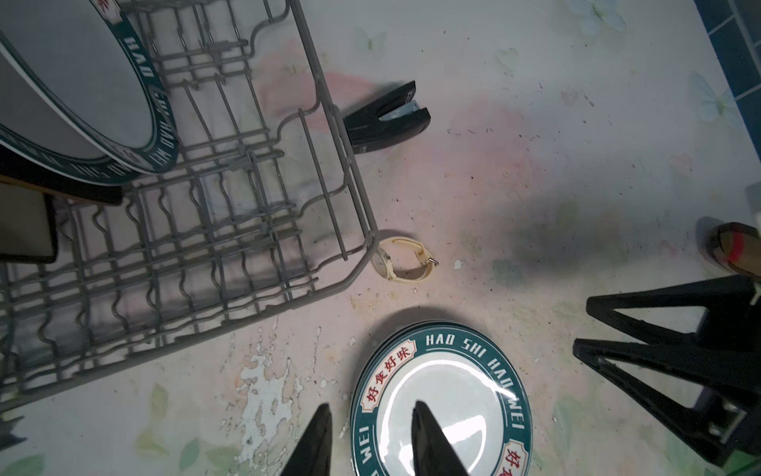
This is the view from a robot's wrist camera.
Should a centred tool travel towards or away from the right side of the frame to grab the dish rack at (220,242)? away from
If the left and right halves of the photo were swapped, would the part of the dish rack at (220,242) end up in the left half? no
